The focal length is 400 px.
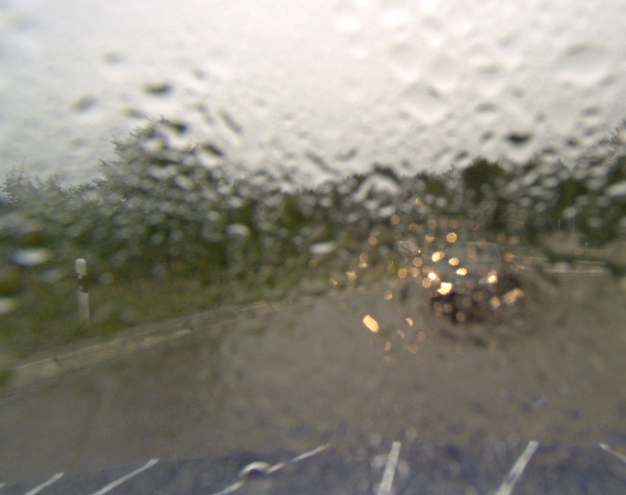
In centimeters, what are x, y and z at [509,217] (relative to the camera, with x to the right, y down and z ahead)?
(2156, -325, 4073)

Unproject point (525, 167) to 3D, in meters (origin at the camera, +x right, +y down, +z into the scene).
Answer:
(25.89, -9.71, 44.78)

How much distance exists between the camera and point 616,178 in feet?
108

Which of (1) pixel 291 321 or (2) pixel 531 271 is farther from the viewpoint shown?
(2) pixel 531 271

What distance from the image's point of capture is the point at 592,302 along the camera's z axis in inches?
351

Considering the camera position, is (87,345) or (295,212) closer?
(87,345)

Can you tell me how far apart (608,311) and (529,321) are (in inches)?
102

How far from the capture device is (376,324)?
25.3 feet

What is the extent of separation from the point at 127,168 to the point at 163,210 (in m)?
1.67

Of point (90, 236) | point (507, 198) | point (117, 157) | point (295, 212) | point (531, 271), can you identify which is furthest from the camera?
point (507, 198)

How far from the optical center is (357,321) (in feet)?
26.3

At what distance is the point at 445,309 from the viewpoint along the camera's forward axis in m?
8.66

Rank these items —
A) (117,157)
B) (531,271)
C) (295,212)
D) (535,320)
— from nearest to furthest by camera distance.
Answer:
(535,320), (117,157), (531,271), (295,212)

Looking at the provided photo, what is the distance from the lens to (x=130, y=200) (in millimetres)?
13141

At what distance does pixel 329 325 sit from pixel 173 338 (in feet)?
8.42

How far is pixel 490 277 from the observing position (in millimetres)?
8149

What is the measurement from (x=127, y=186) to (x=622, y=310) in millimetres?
14180

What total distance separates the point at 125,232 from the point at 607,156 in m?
41.5

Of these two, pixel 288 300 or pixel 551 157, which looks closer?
pixel 288 300

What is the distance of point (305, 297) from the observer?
10463 millimetres

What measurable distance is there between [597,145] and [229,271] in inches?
1298

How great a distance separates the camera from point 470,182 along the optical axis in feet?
164

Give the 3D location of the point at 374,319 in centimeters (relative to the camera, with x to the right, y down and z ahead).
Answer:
(132, 146, 813)
